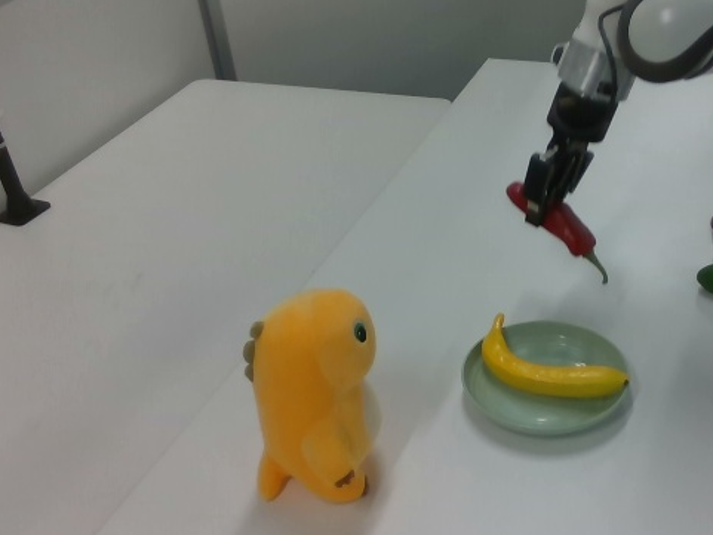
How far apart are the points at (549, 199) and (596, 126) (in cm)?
10.6
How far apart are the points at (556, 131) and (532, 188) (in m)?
0.075
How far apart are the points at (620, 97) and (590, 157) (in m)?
0.122
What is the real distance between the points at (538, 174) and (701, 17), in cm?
27.3
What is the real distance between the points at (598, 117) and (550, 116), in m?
0.059
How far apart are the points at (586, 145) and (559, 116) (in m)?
0.075
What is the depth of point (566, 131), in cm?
106.9
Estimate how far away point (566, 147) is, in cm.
108.0
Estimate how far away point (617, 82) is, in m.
1.035
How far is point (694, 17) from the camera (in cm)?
88.2
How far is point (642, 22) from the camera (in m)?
0.901
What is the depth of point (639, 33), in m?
0.904
